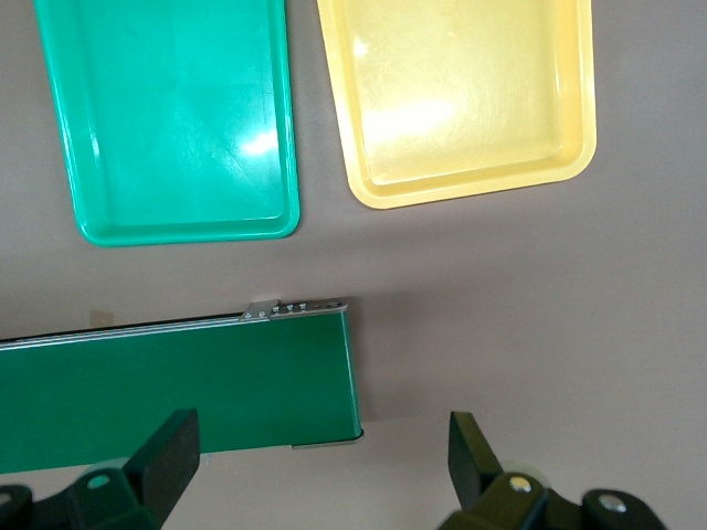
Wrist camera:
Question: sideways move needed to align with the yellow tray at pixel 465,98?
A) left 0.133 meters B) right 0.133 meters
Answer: B

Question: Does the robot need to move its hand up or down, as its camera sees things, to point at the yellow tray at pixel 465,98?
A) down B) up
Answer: B

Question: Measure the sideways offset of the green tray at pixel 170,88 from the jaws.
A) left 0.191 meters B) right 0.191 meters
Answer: A

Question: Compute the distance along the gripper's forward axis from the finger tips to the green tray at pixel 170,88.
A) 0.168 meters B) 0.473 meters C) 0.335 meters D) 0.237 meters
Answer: C

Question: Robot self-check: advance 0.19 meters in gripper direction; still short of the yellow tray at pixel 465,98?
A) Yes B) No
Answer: A

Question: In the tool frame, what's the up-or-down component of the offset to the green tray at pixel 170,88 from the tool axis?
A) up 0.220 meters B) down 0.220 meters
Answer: A

